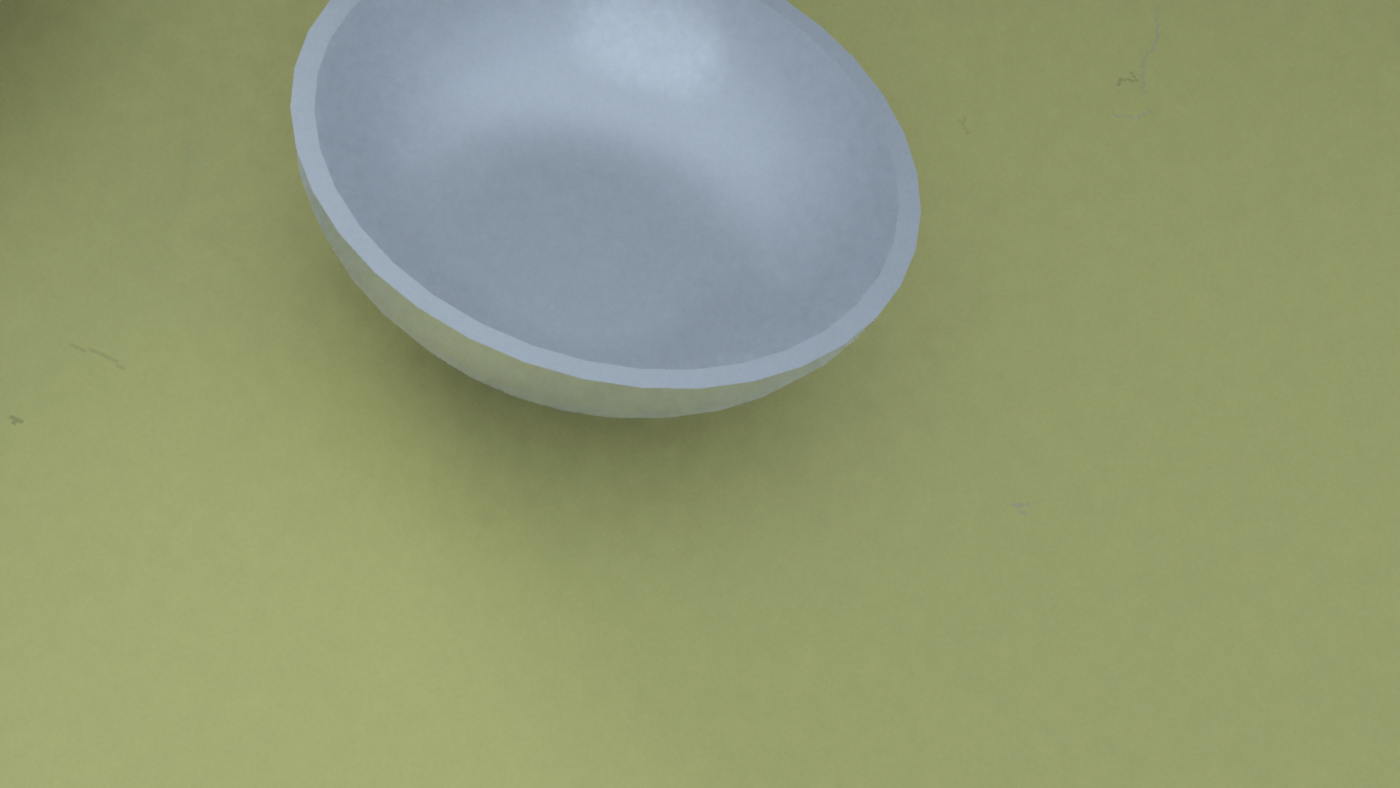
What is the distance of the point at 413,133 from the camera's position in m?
0.391

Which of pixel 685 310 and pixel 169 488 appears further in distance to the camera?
pixel 685 310

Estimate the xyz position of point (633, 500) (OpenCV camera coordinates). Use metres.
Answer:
(-0.008, 0.014, 0.368)

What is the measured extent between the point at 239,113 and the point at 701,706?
0.357 feet

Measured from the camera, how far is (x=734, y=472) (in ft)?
1.232

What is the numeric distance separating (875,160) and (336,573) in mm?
94

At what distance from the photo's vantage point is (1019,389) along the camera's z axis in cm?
39.8

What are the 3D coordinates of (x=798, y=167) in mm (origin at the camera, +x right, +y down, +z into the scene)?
(14, -31, 398)

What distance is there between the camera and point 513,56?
0.401m

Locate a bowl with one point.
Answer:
[607,191]

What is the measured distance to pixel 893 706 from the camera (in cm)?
35.7

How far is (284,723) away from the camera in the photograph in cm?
33.4

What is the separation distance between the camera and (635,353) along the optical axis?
379 millimetres

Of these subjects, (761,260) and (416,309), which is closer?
(416,309)

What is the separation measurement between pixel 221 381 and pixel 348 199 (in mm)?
29

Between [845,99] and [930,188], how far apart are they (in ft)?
0.103

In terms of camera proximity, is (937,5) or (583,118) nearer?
(583,118)

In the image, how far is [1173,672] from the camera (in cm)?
37.2
